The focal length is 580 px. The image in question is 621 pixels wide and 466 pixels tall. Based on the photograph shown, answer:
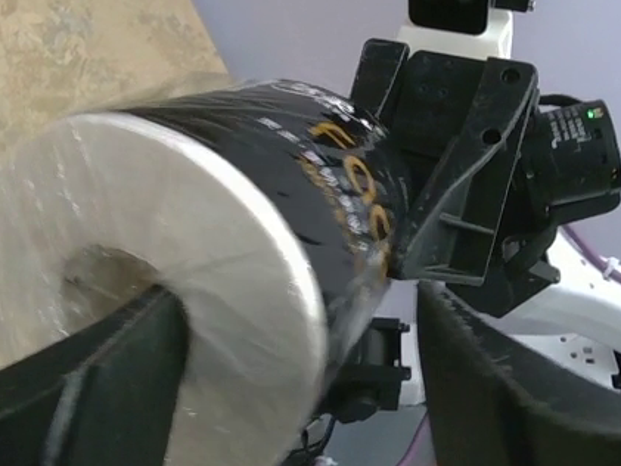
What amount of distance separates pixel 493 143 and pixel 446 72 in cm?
4.7

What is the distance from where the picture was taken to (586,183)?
31.7 centimetres

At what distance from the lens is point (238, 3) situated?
2.384ft

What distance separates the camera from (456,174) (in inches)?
8.72

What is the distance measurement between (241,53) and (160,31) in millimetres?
157

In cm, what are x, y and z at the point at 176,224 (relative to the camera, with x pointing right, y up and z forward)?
(-2.9, 0.2, 12.5)

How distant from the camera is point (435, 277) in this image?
227mm

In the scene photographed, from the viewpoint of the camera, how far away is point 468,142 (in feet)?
0.77

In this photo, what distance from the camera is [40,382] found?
81mm

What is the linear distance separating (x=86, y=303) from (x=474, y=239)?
0.17 meters

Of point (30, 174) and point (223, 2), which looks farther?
point (223, 2)

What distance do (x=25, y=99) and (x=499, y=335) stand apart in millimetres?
444

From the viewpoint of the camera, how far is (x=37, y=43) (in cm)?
46.8

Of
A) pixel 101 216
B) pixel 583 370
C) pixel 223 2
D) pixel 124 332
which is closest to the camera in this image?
pixel 124 332

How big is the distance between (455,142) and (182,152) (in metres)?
0.14

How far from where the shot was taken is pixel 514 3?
0.879 feet

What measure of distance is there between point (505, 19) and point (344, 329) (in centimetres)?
20.7

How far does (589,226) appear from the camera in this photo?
74.6 centimetres

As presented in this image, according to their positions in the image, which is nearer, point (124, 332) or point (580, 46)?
point (124, 332)

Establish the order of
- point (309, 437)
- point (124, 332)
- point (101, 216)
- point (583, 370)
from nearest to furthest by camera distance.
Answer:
point (124, 332) < point (101, 216) < point (583, 370) < point (309, 437)

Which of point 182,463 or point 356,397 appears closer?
point 182,463

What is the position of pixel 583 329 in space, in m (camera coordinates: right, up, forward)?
(0.211, -0.075, 0.441)

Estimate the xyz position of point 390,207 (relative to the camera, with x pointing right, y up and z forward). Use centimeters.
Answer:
(2.6, 0.8, 18.4)
